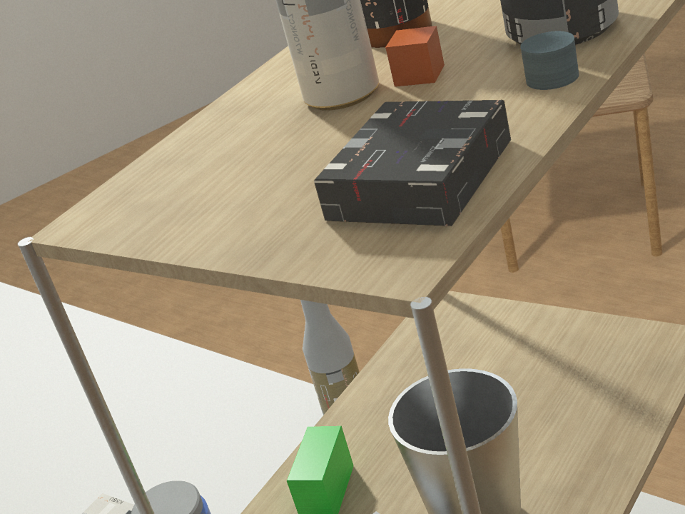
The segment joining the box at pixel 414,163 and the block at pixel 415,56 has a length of 0.168 m.
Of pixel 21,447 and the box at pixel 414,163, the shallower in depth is the box at pixel 414,163.
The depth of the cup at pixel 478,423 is 0.803 m.
